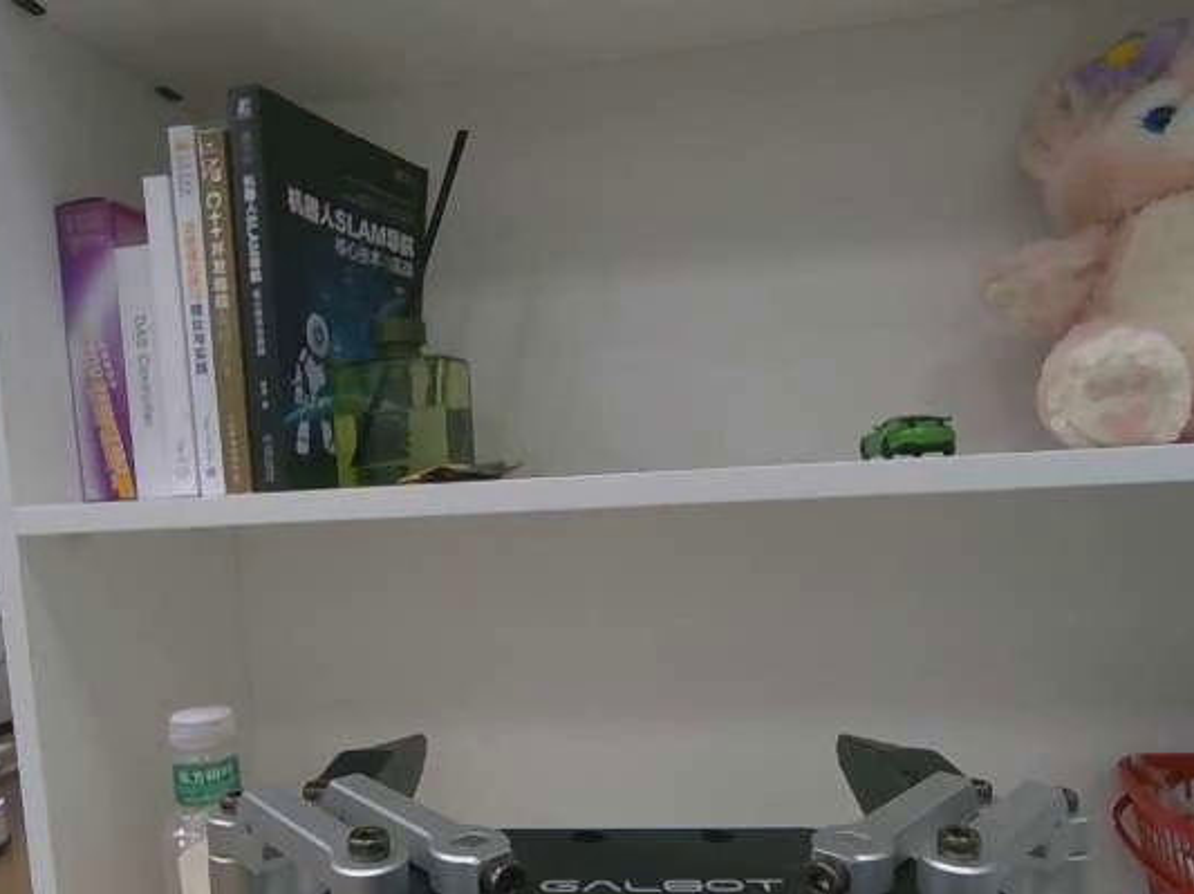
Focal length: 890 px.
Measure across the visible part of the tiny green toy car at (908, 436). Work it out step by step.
Actual span ≈ 5.7 cm
Opposite edges: (862, 439), (956, 433)
Apparent span = √((956 − 862)² + (439 − 433)²) = 94 px
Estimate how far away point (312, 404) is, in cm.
60.4
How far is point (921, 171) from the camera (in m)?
0.653
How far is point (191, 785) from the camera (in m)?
0.570
